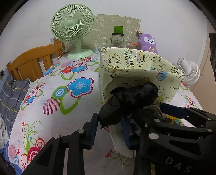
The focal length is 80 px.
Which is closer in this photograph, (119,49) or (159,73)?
(159,73)

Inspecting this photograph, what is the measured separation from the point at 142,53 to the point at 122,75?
0.623ft

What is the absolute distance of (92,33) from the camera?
0.459 m

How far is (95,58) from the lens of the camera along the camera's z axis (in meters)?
0.409

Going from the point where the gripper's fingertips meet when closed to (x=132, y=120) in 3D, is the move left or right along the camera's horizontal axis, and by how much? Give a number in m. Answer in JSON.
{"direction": "right", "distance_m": 0.029}

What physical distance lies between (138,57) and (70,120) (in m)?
0.266

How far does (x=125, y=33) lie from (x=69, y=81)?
20.30 inches

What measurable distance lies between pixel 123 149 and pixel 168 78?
15.7 centimetres

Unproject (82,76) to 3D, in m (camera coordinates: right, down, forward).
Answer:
(-0.090, -0.060, 0.274)

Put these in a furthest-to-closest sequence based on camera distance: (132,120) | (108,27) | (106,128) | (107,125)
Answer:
1. (108,27)
2. (106,128)
3. (107,125)
4. (132,120)

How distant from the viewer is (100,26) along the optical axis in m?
0.425

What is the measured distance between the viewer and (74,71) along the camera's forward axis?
0.982 ft

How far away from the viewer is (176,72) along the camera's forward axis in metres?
0.157

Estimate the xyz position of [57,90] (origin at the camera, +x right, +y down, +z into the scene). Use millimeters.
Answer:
(-159, -12, 221)

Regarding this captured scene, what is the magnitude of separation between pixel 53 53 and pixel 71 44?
15.3 cm

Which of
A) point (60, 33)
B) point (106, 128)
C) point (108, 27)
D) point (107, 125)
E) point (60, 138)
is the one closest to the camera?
point (60, 138)

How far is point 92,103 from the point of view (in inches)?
7.59

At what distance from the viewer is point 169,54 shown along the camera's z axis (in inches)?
22.41

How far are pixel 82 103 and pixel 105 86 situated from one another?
0.090 m

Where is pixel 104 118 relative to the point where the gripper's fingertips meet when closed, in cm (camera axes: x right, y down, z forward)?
(-0.7, -0.1, -1.9)

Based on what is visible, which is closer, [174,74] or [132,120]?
[132,120]

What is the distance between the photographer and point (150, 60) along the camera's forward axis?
0.253m

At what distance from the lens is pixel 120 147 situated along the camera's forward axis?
123 mm

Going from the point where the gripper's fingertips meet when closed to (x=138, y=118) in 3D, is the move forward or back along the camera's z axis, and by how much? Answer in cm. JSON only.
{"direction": "back", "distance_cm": 4.3}

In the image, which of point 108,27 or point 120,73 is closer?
point 120,73

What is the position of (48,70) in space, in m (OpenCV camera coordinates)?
(-0.300, -0.120, 0.323)

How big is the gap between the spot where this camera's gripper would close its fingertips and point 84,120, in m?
0.060
